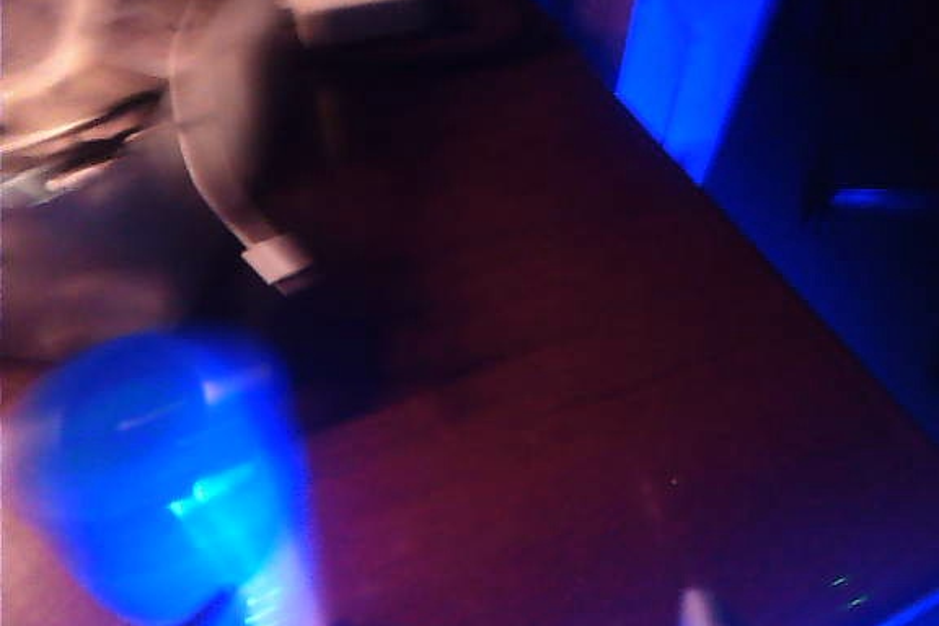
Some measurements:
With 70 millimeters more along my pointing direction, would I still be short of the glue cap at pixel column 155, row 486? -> Nope.
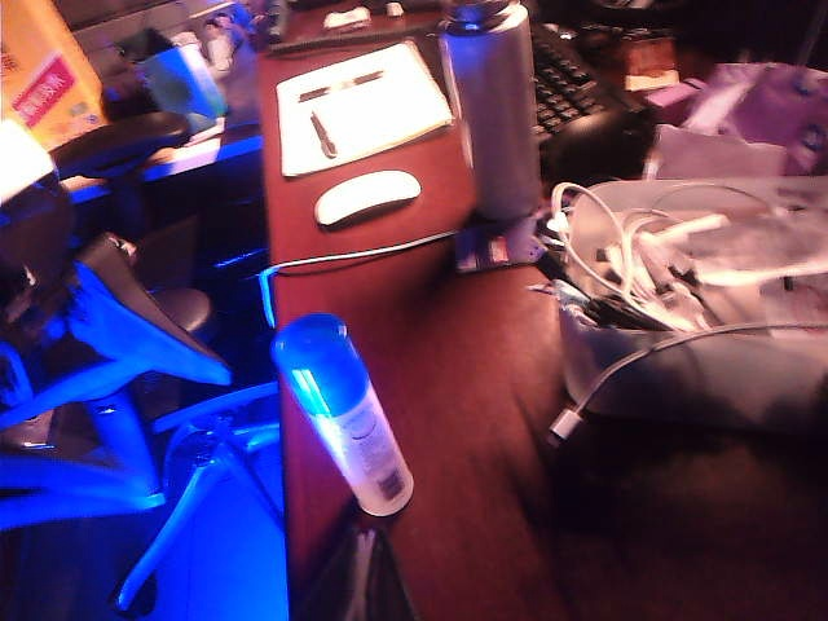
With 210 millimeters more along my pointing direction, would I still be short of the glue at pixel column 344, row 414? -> Nope.
